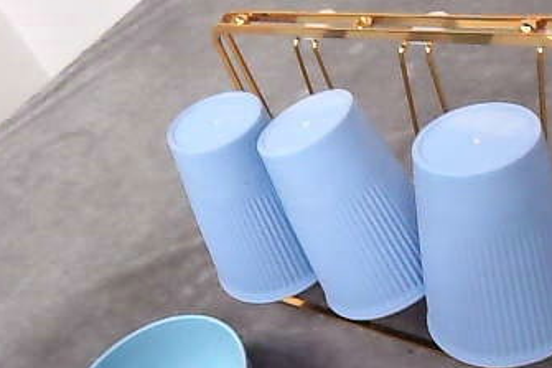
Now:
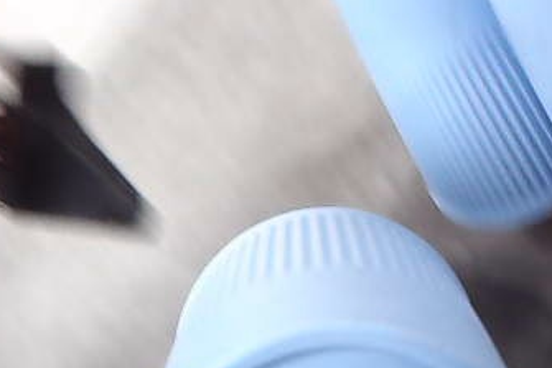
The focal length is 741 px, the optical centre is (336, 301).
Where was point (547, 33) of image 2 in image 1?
[294, 187]
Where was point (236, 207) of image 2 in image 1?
[60, 305]
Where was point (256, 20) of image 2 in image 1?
[80, 168]
